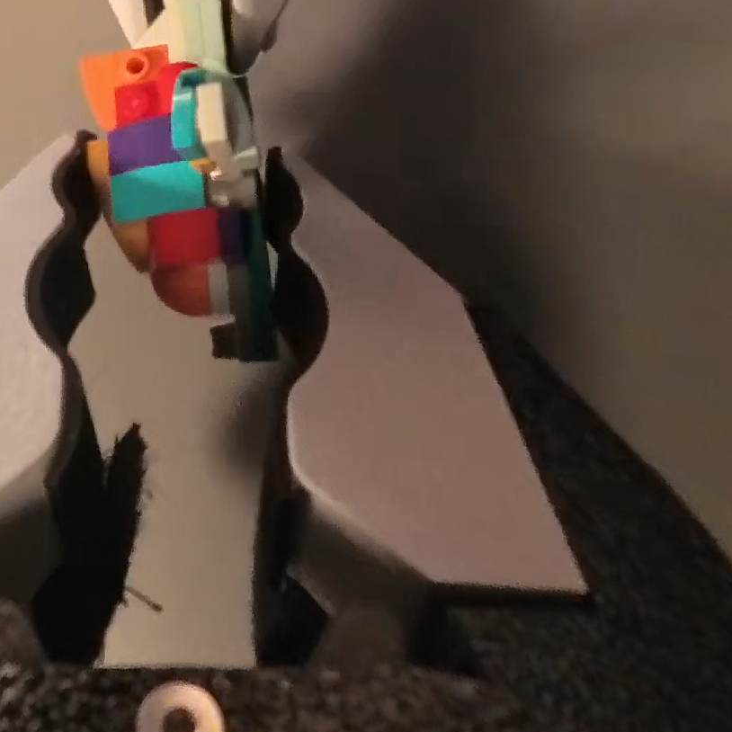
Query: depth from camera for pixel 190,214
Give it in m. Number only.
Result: 0.109
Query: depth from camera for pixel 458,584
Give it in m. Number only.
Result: 0.072
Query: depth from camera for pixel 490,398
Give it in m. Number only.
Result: 0.089
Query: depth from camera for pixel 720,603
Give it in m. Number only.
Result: 0.076
